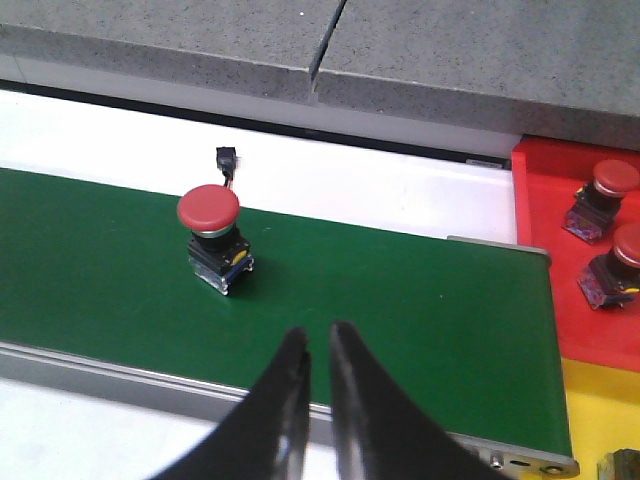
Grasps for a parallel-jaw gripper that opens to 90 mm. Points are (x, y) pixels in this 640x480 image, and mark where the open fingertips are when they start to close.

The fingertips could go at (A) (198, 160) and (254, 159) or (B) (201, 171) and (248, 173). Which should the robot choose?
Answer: A

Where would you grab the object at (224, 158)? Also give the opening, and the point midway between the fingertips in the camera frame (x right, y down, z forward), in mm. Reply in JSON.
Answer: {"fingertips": [[206, 164], [246, 163]], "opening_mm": 43, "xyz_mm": [-97, -69, 527]}

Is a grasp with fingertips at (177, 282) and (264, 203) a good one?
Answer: Yes

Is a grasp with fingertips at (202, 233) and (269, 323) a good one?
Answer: No

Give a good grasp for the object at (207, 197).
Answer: [[168, 244], [259, 225]]

